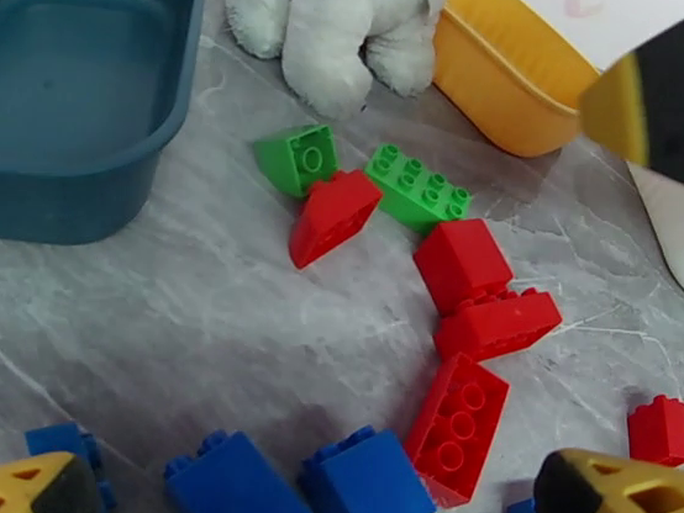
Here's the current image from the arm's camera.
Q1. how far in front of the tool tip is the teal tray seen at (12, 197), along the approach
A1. About 98 millimetres.

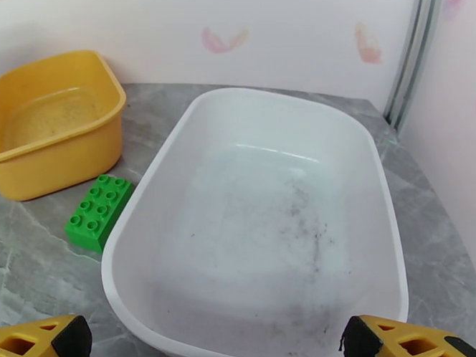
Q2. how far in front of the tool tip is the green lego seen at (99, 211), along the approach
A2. About 130 millimetres.

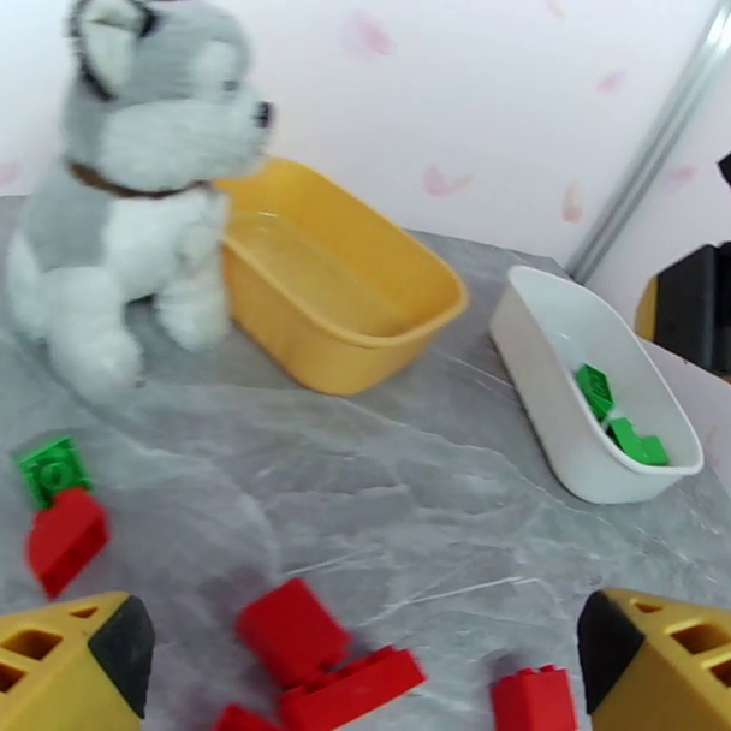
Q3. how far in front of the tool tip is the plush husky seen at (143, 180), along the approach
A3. About 168 millimetres.

